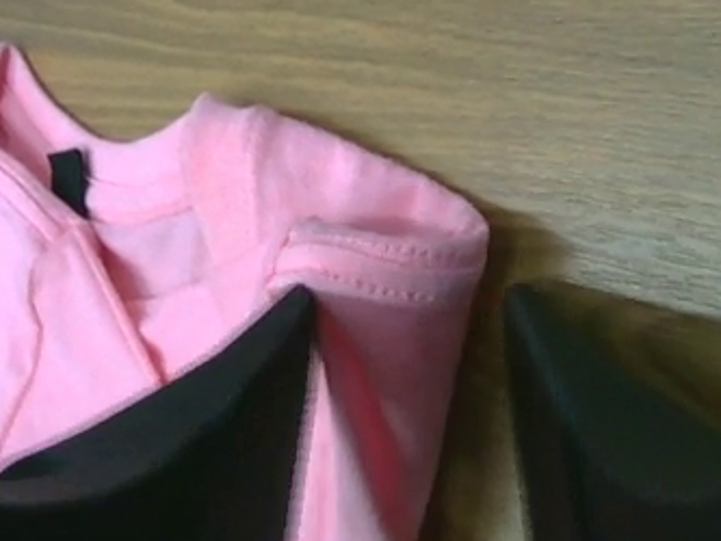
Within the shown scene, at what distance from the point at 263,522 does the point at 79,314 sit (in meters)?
0.155

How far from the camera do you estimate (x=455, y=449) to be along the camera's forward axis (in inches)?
6.52

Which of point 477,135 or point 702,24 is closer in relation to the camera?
point 702,24

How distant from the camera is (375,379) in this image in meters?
0.152

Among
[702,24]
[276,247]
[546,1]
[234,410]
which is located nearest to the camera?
[234,410]

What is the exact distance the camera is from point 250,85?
0.212 metres

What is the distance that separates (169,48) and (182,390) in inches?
6.22

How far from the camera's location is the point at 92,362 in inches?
9.49

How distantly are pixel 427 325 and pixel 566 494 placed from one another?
0.073 meters

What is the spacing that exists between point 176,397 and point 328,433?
0.057 meters

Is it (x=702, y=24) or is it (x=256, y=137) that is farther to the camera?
(x=256, y=137)

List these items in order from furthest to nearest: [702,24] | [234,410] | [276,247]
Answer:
[276,247]
[702,24]
[234,410]

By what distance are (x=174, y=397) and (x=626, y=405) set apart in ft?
0.165

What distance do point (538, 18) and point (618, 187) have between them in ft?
0.116

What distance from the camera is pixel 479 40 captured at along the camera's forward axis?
0.161 meters

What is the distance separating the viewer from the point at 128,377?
0.747 ft

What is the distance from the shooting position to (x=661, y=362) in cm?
13.5

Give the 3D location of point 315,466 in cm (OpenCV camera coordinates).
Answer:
(-0.8, 3.5, 15.9)

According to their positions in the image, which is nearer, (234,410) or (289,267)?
(234,410)

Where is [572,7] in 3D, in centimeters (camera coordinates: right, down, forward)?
(3.8, -4.7, 14.6)

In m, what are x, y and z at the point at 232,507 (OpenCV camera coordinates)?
(-0.013, 0.024, 0.092)

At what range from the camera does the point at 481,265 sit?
0.153 m

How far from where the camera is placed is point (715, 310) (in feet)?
0.421
